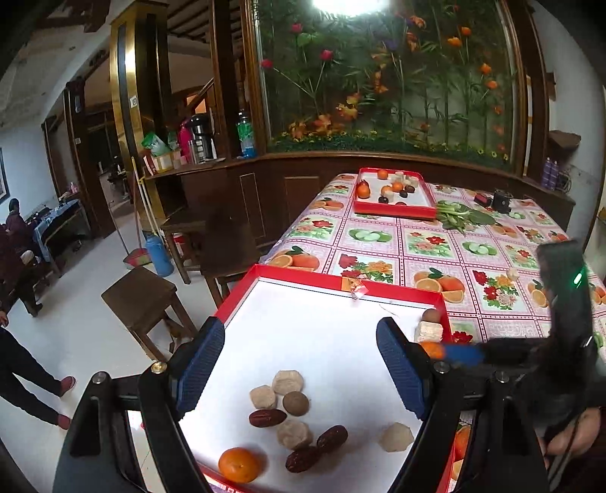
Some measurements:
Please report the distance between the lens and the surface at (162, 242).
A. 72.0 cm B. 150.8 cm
B
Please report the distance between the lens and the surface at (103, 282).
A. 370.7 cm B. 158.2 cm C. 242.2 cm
B
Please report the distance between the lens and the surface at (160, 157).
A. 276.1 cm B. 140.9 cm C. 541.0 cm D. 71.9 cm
B
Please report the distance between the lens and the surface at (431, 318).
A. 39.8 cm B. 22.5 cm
B
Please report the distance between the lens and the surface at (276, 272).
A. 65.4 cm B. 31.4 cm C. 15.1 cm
B
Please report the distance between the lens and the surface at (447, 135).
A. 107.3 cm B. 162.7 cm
A
